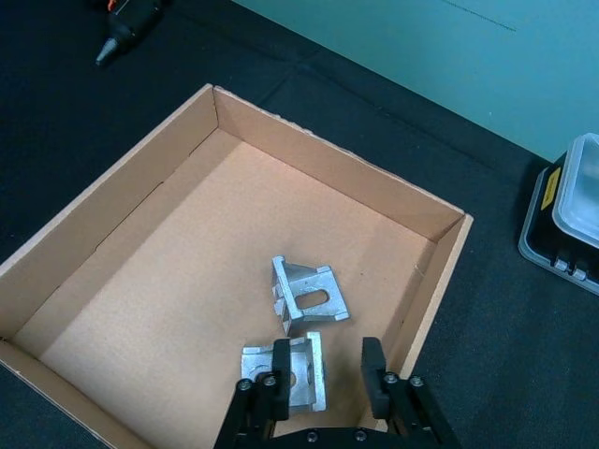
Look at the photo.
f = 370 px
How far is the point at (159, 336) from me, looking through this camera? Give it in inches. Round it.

approximately 8 in

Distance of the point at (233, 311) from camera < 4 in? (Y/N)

N

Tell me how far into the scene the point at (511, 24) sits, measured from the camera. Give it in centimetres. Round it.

approximately 49 cm

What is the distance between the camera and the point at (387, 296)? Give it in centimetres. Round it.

approximately 24 cm

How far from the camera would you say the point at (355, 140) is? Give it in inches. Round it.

approximately 12 in

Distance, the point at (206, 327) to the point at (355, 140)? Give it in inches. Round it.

approximately 7 in

